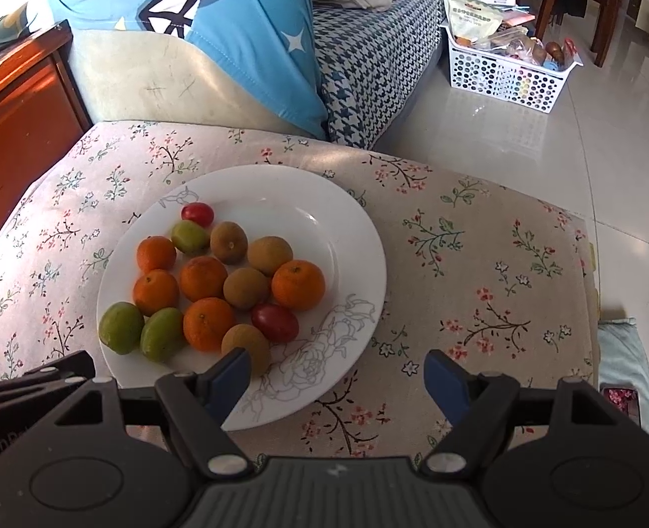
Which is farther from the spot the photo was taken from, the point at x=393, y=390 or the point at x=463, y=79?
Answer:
The point at x=463, y=79.
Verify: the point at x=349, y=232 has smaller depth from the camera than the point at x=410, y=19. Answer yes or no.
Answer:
Yes.
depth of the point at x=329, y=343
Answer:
About 21.1 centimetres.
